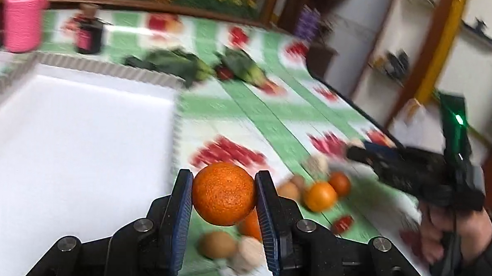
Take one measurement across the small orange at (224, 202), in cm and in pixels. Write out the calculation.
Real span ≈ 2.9 cm
Edge pixels: (224, 162), (224, 226)
Span in pixels = 226 - 162 = 64 px
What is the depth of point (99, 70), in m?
0.314
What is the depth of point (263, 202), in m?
0.094
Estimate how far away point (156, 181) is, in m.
0.222
